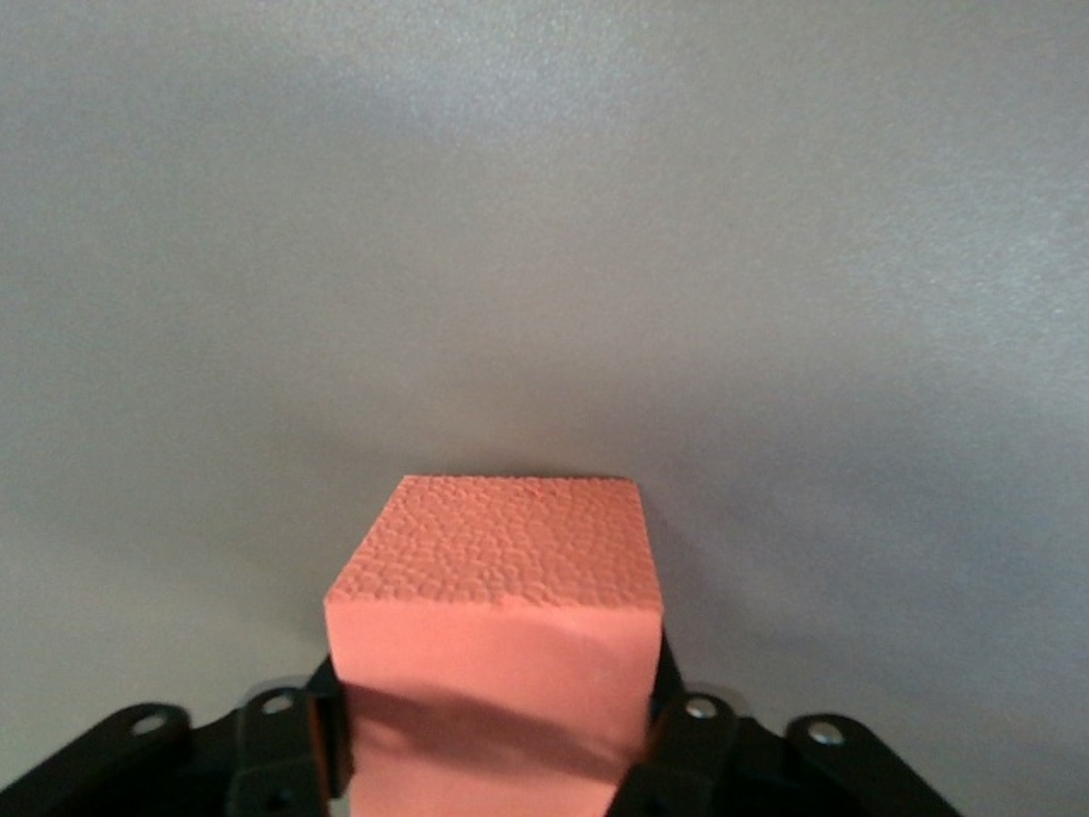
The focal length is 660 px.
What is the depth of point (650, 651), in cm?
11.9
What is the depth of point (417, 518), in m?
0.149
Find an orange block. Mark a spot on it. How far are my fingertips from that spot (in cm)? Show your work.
Where the fingertips would meet: pixel (508, 665), depth ≈ 16.4 cm
Orange block: pixel (494, 611), depth ≈ 11.8 cm
Ahead = object depth - fingertip depth = 11.8 - 16.4 = -4.6 cm
Right of the fingertips ≈ 0.0 cm
Down from the fingertips ≈ -2.7 cm
Straight-line distance = √(ahead² + right² + down²) = √((-4.6)² + 0.0² + (-2.7)²) = 5.3 cm
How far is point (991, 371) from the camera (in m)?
0.148
